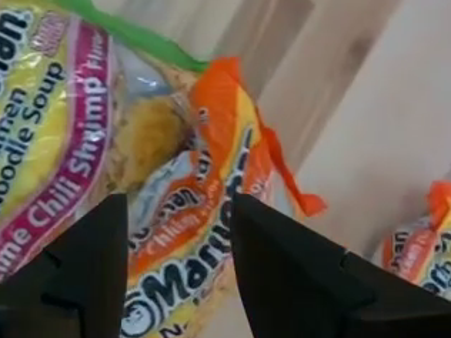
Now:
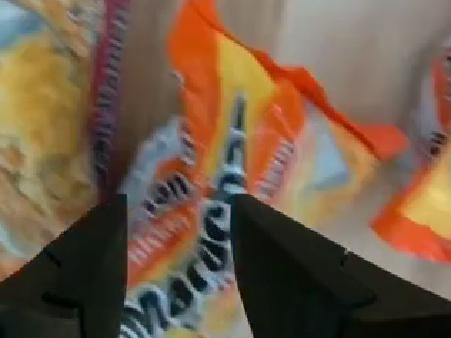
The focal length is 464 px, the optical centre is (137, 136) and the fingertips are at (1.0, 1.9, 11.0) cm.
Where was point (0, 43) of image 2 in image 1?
[144, 93]
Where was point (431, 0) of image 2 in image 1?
[389, 203]
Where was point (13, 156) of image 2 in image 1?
[118, 170]
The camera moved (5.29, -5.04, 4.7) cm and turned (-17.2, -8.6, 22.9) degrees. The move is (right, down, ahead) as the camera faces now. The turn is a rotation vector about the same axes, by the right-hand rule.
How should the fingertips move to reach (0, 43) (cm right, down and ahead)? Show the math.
Same point in image 1: (144, 93)
Lens distortion: small
Without the rotation = (144, 93) rotated by (17.2, 8.6, -22.9) degrees = (168, -68)
Disparity in x = 168 - 0 = 168 px
Pixels from centre = 168 - 137 = 31 px
Depth = (focal length * move right - pixels from centre * move ahead) / disparity = (464 * 5.29 - 31 * 4.7) / 168 = (2454.56 - 145.7) / 168 = 2308.86 / 168 = 13.7 cm
Right of the camera = (x - centre x) * depth / focal length = (0 - 137) * 13.7 / 464 = -4.0 cm
Down from the camera = (y - centre y) * depth / focal length = (43 - 136) * 13.7 / 464 = -2.7 cm
Offset = (right, down, depth) - fingertips = (-4.0, -2.7, 13.7) - (1.0, 1.9, 11.0) = (-5.0, -4.6, 2.7) cm
Would the fingertips close on that exact spot? no
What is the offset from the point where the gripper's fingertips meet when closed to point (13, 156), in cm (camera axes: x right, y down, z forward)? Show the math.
Same point in image 1: (118, 170)
Lens distortion: small
Without the rotation = (118, 170) rotated by (17.2, 8.6, -22.9) degrees = (174, 23)
Disparity in x = 174 - 13 = 161 px
Pixels from centre = 174 - 137 = 37 px
Depth = (focal length * move right - pixels from centre * move ahead) / disparity = (464 * 5.29 - 37 * 4.7) / 161 = (2454.56 - 173.9) / 161 = 2280.66 / 161 = 14.2 cm
Right of the camera = (x - centre x) * depth / focal length = (13 - 137) * 14.2 / 464 = -3.8 cm
Down from the camera = (y - centre y) * depth / focal length = (156 - 136) * 14.2 / 464 = 0.6 cm
Offset = (right, down, depth) - fingertips = (-3.8, 0.6, 14.2) - (1.0, 1.9, 11.0) = (-4.8, -1.3, 3.2) cm
Would the fingertips close on that exact spot? no
